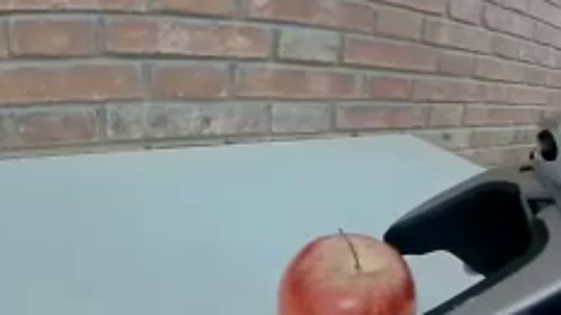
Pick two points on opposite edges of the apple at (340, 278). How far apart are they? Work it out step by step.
Actual size ≈ 7.1 cm
Endpoints: (283, 278), (413, 280)
Apparent size = √((413 − 283)² + (280 − 278)²) = 130 px
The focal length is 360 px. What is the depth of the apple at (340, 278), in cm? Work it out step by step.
Distance = focal length × actual size ÷ apparent size = 360 × 7.1 ÷ 130 = 19.7 cm
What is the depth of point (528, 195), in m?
0.19
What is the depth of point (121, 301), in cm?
23.1
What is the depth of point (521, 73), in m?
0.92
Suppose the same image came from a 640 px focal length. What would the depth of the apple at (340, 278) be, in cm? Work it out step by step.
Distance = focal length × actual size ÷ apparent size = 640 × 7.1 ÷ 130 = 35.0 cm
